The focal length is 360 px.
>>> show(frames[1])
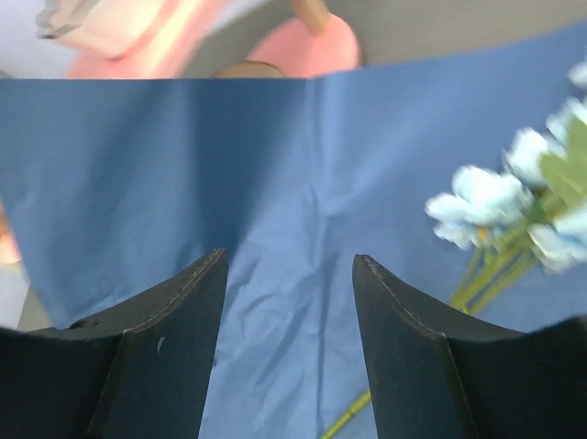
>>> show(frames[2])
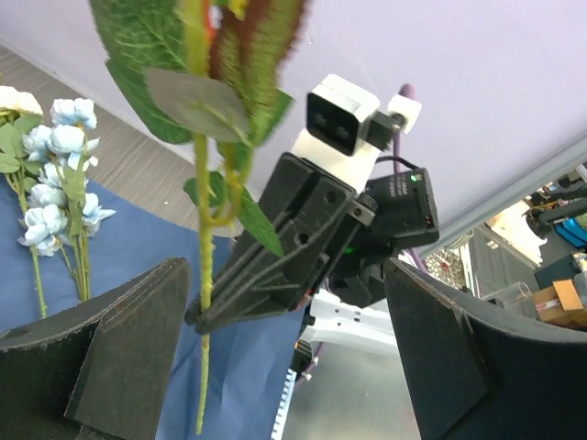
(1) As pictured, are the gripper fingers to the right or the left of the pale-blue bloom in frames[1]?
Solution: left
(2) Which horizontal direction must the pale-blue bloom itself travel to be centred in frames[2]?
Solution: right
